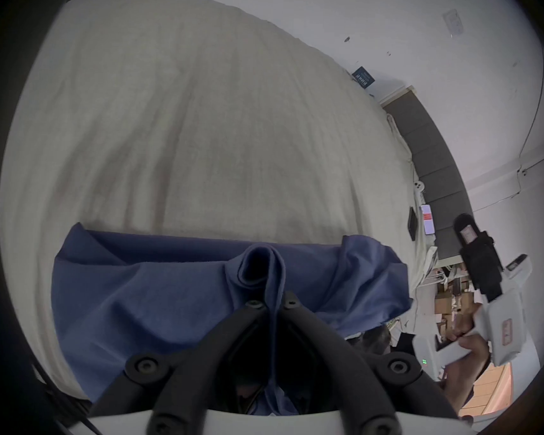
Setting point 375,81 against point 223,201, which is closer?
point 223,201

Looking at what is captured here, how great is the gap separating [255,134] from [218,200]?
10.9 cm

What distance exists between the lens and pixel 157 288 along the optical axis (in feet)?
0.345

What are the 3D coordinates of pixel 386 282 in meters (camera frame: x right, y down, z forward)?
(0.145, 0.084, 0.191)

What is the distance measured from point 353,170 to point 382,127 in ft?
1.972

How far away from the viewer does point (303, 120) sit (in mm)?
296

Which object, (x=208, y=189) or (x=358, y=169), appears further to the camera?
(x=358, y=169)

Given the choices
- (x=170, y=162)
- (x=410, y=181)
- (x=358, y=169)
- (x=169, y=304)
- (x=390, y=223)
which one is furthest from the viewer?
(x=410, y=181)

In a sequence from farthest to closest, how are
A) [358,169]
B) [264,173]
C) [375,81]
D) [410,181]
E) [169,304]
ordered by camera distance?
[375,81] → [410,181] → [358,169] → [264,173] → [169,304]

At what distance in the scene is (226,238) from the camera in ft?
0.539

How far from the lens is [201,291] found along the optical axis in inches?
4.61

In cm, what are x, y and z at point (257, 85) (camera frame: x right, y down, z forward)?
(-2.4, -22.2, 25.1)

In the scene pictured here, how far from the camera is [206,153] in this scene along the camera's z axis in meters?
0.172

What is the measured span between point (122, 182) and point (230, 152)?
116 mm

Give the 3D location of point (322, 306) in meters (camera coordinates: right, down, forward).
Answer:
(0.054, 0.095, 0.173)

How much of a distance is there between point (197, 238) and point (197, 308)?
55mm

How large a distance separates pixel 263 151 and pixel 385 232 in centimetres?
35.8

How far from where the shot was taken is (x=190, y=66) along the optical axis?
18.1cm

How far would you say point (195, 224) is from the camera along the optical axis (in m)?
0.150

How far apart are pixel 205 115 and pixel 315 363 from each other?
0.773 feet

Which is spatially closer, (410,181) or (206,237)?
(206,237)

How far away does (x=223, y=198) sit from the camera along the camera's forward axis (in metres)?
0.172

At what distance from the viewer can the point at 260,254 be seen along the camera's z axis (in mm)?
122
